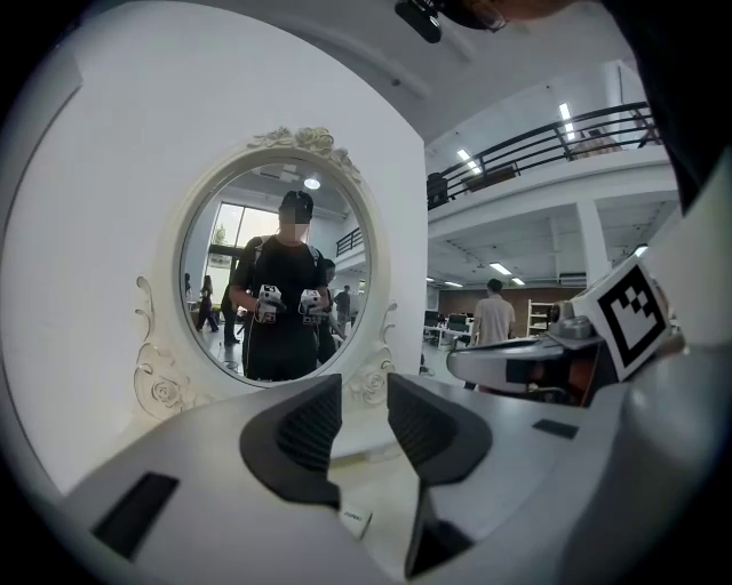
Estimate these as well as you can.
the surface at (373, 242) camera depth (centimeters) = 45.4
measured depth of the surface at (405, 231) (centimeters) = 55.3
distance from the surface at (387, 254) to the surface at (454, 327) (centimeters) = 542.1
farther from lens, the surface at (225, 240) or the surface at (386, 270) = surface at (386, 270)
